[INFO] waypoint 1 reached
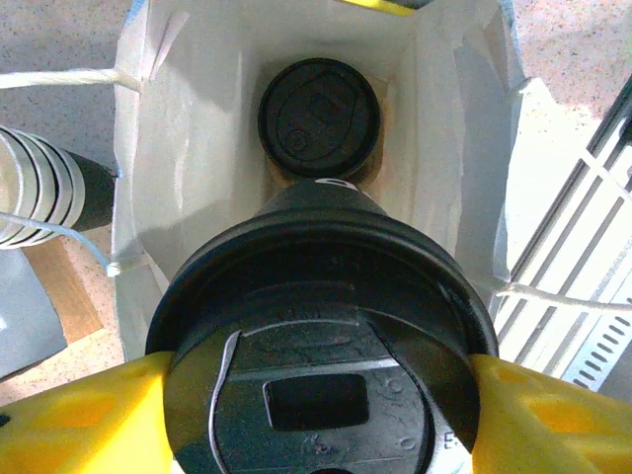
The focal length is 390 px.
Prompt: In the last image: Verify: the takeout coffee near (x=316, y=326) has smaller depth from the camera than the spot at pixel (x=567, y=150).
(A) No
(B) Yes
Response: B

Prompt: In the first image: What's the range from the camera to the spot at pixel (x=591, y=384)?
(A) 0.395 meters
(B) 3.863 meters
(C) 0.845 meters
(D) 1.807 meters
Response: A

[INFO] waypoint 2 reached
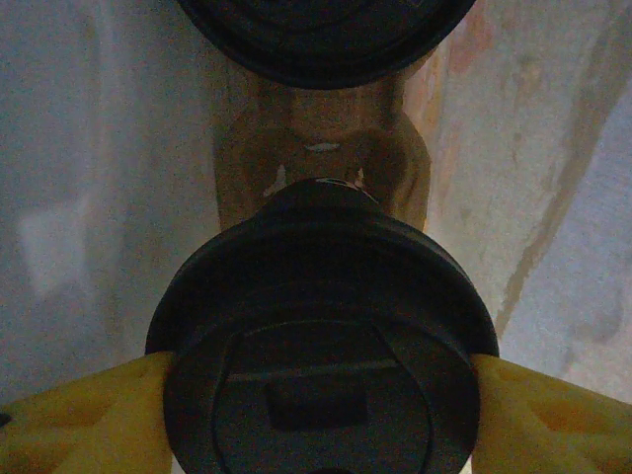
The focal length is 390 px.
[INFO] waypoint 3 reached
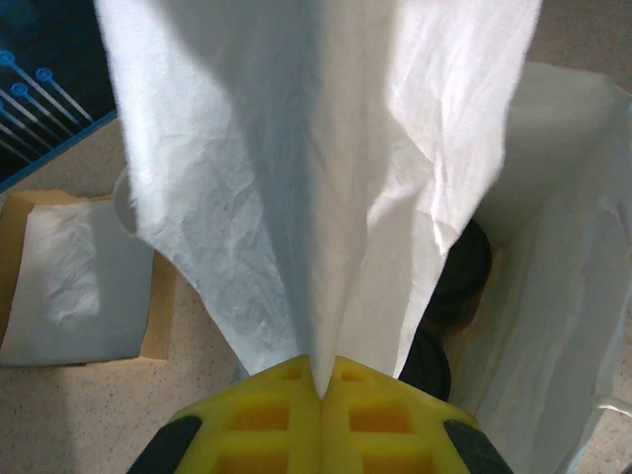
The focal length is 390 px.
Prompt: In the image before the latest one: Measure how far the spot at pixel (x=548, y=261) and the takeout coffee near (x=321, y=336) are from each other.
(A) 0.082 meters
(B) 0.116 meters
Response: A

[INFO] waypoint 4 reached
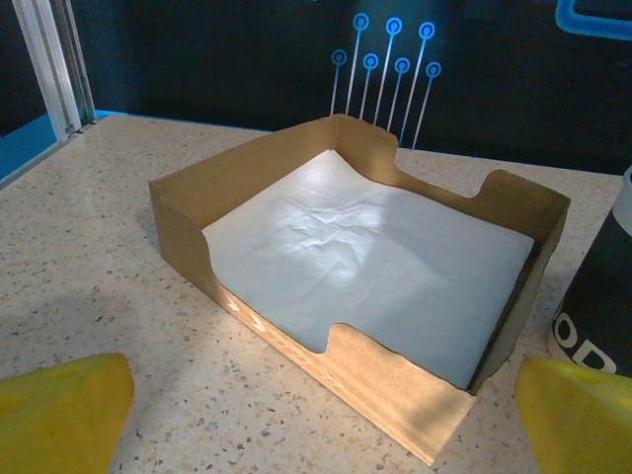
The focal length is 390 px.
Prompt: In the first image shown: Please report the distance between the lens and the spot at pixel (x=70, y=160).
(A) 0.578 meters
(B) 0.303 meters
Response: B

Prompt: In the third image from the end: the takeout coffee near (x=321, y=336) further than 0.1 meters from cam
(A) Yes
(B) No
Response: B

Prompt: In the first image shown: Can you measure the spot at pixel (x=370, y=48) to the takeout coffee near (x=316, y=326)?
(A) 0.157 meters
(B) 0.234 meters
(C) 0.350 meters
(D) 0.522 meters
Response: B

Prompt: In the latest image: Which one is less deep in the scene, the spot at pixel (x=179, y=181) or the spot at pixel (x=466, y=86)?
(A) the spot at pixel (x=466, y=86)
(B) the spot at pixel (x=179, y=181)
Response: B

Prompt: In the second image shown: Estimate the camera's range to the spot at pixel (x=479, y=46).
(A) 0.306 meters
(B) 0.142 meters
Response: B

